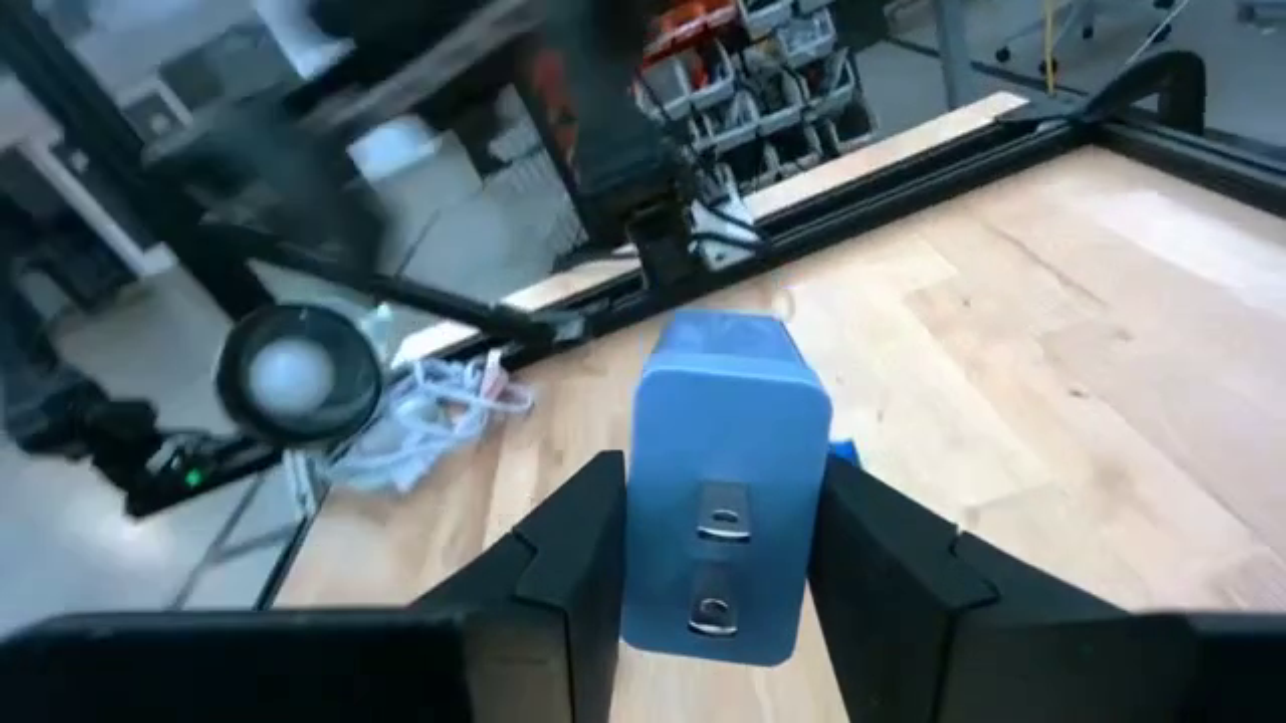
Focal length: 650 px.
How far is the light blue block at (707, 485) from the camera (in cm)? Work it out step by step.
Actual size ~ 2.6 cm
Endpoints: (630, 477), (818, 497)
Size in the image = sqrt((818 - 630)**2 + (497 - 477)**2) = 189 px
Depth = focal length * actual size / size in the image = 650 * 2.6 / 189 = 8.9 cm
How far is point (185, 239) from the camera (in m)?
0.533
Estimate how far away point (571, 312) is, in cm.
61.6
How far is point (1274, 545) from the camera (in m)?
0.250
